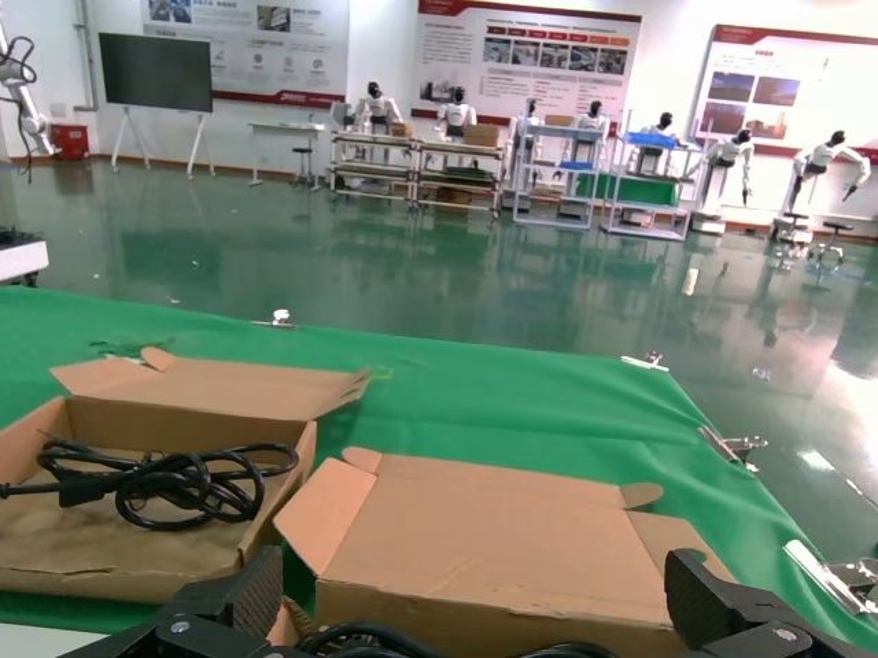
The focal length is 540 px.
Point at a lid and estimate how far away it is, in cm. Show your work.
Location: (214, 387)
Edge pixels: (64, 367), (357, 399)
Size in the image = √((357 - 64)² + (399 - 367)²) = 295 px
True size ≈ 31.5 cm
Distance = focal length × true size / size in the image = 540 × 31.5 / 295 = 57.7 cm
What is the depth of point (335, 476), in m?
0.46
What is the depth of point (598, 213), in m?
6.29
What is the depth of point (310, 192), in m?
6.45
